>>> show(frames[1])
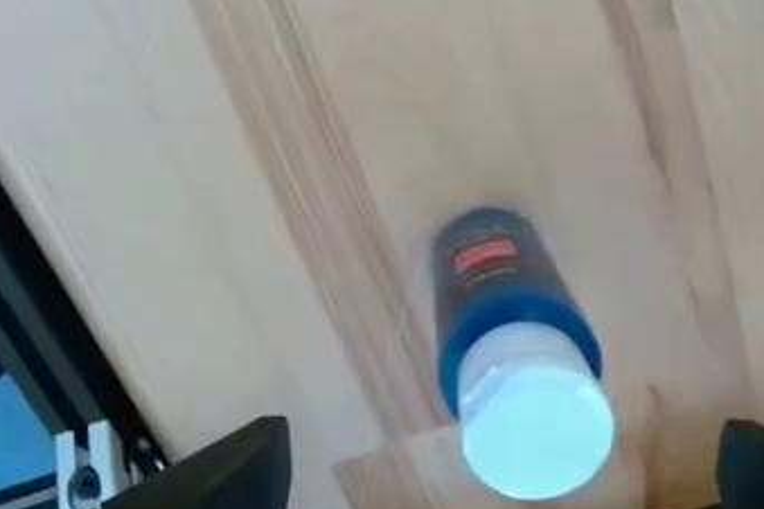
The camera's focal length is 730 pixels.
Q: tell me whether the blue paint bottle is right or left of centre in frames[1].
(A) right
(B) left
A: (A) right
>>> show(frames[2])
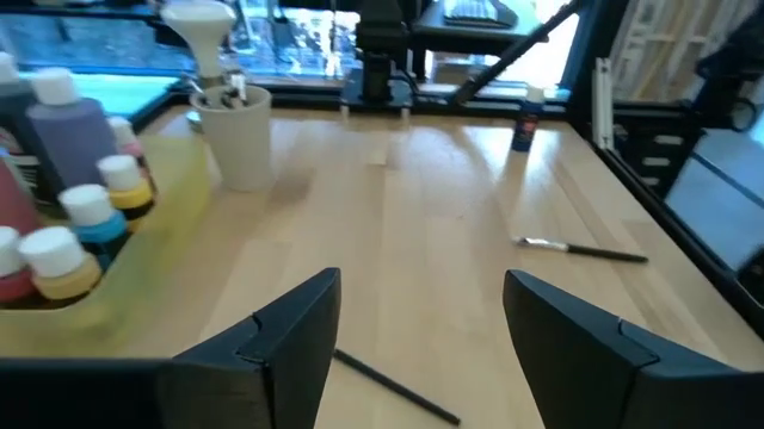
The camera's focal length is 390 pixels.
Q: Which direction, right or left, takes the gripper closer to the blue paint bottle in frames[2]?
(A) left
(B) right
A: (A) left
